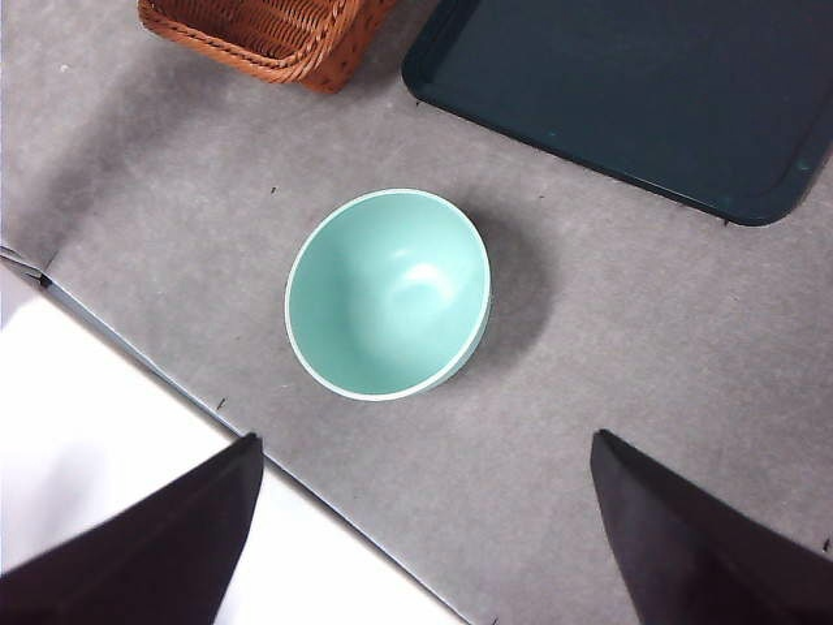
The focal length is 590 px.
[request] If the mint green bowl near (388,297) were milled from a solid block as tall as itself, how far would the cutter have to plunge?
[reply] 0.05 m
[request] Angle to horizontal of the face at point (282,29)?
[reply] 1°
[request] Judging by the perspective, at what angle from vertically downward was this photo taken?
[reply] 26°
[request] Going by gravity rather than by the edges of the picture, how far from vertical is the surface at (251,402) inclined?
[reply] 90°
